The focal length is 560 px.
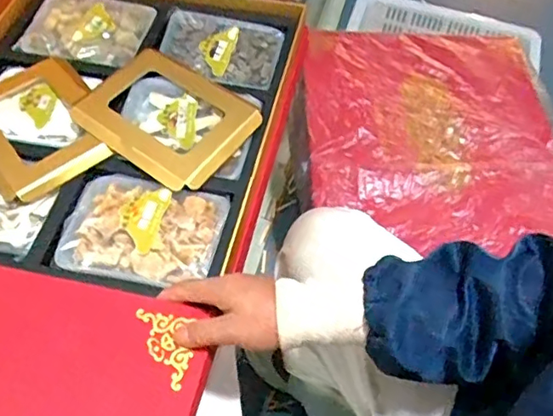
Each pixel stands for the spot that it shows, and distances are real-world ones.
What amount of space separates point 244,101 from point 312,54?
13.39 inches

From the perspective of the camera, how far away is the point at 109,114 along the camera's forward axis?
0.663 metres

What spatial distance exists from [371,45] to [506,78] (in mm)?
247

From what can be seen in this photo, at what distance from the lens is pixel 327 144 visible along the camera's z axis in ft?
2.957

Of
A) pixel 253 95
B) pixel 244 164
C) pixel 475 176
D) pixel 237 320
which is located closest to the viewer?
pixel 237 320

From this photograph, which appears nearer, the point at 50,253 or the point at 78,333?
the point at 78,333

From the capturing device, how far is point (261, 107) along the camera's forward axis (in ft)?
2.246

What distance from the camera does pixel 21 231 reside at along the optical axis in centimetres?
61.3

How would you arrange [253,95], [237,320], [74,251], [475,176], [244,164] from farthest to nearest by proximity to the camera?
[475,176] > [253,95] > [244,164] > [74,251] > [237,320]

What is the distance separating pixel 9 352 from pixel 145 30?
502mm

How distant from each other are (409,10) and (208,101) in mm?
716

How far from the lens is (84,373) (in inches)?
17.79

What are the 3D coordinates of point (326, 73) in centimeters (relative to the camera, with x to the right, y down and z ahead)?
(8.7, -23.5, 97.3)

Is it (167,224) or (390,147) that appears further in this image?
(390,147)

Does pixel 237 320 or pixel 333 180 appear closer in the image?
pixel 237 320

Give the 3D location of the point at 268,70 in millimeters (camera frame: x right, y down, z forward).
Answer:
(-11, -187, 758)

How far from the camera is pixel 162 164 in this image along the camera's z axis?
2.074 feet

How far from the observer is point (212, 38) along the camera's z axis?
776 millimetres

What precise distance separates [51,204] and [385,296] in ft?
1.352

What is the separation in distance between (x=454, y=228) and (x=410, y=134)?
203mm

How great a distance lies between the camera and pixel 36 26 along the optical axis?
2.593 ft

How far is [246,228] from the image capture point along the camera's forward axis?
1.927 ft

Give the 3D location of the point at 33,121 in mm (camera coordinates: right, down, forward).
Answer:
(-301, -107, 688)
